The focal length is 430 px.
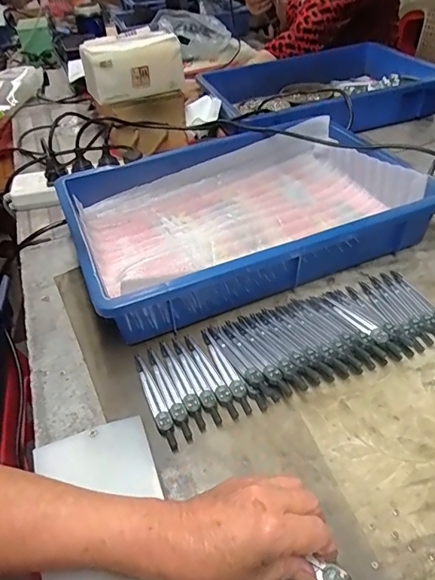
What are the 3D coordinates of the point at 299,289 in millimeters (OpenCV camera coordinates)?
(96, 0, 506)

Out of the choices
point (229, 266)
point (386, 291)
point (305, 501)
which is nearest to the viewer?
point (305, 501)

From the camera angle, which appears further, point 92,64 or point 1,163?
point 1,163

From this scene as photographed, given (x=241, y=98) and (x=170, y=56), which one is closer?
(x=170, y=56)

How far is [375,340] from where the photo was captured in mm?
423

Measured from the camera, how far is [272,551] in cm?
25.6

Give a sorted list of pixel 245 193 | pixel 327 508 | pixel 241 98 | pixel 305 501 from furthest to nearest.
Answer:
pixel 241 98 → pixel 245 193 → pixel 327 508 → pixel 305 501

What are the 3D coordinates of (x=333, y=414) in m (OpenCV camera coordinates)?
(0.105, 0.112, 0.388)

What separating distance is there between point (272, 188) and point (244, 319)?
0.265m

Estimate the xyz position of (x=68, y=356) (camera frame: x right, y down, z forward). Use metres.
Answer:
(-0.155, 0.069, 0.448)

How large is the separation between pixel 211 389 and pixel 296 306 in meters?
0.145

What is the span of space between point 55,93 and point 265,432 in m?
1.093

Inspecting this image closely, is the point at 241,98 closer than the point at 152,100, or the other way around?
the point at 152,100

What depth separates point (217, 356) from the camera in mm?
436

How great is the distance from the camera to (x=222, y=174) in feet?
2.145

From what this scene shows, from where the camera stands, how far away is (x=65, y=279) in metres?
0.538

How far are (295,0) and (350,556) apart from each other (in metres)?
1.180

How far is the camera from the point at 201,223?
59.4cm

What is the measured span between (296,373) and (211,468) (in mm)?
116

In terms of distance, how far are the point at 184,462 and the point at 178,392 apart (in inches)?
2.60

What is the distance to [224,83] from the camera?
87.4 centimetres

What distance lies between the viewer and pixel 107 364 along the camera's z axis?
443 millimetres

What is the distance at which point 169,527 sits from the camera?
0.270 meters
